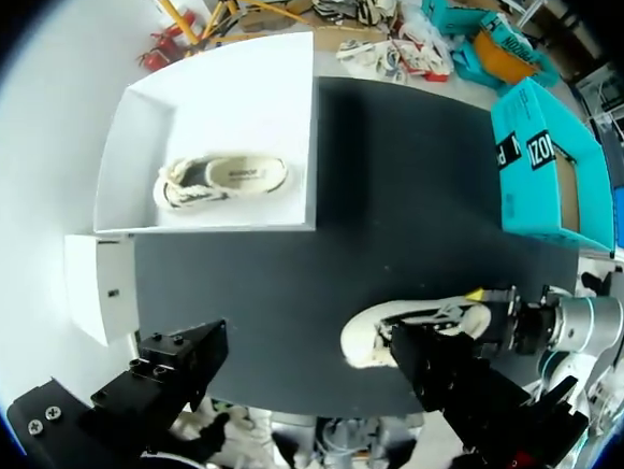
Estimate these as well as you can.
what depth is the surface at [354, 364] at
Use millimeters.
305 millimeters.

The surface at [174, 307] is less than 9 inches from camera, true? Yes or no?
No.

